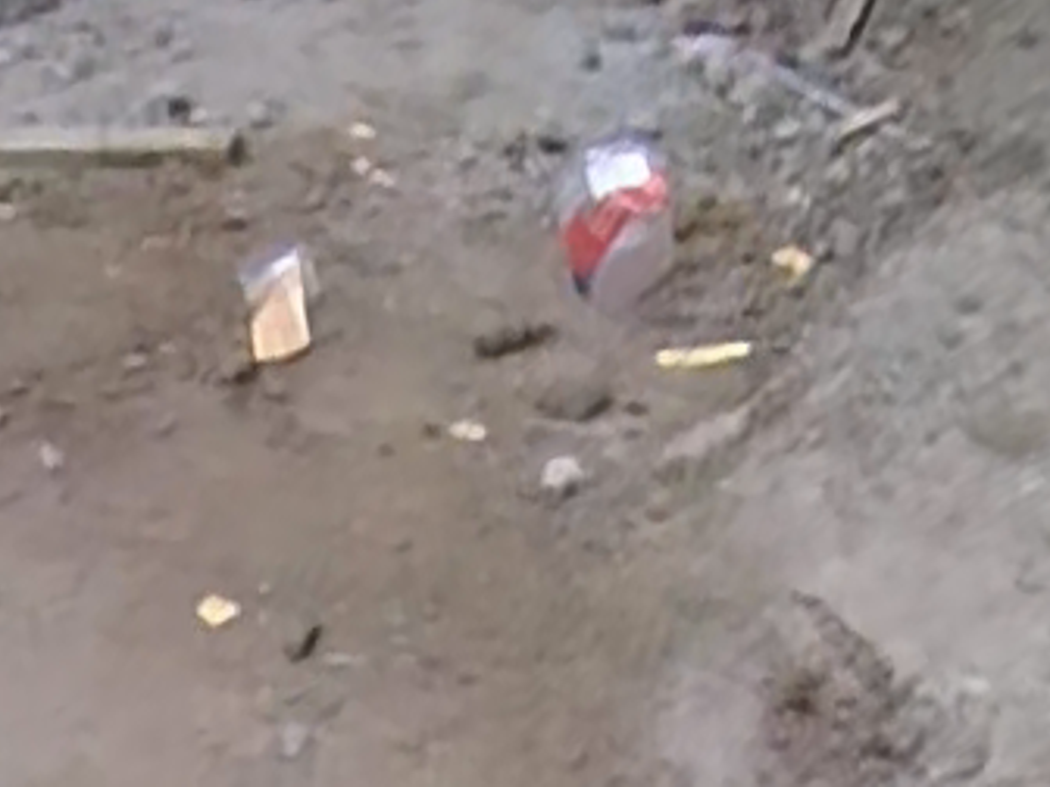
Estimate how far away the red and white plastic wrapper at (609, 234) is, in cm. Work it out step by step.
Edge pixels: (604, 139), (626, 309)
Physical size: about 11.6 cm
Apparent size = sqrt((626 - 604)^2 + (309 - 139)^2) = 171 px
Focal length: about 1790 px
Distance = focal length * physical size / apparent size = 1790 * 11.6 / 171 = 121.4 cm
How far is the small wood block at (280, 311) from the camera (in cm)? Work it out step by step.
Edge pixels: (271, 258), (287, 359)
Physical size: about 6.9 cm
Apparent size = sqrt((287 - 271)^2 + (359 - 258)^2) = 102 px
Distance = focal length * physical size / apparent size = 1790 * 6.9 / 102 = 121.1 cm
